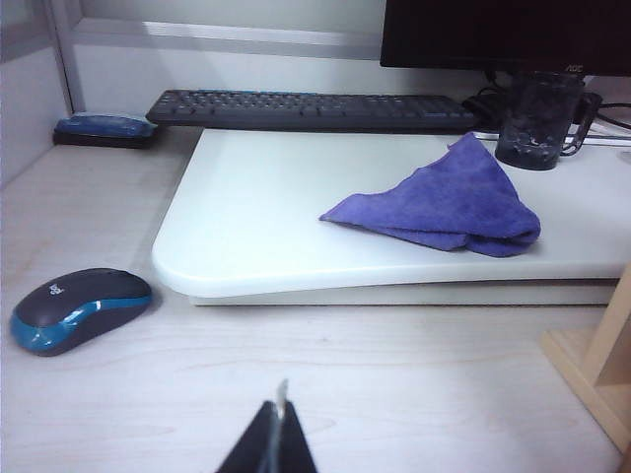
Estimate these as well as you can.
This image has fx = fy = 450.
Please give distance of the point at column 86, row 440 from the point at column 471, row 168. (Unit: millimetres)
372 millimeters
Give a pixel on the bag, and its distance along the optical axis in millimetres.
I can't tell, because I don't see any bag.
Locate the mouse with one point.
column 74, row 308
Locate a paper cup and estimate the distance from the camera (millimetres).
I can't answer that: there isn't a paper cup in the photo.
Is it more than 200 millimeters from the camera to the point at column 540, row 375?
Yep
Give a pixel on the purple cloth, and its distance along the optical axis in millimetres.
column 444, row 202, 370 millimeters
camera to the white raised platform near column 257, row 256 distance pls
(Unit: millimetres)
339 millimeters
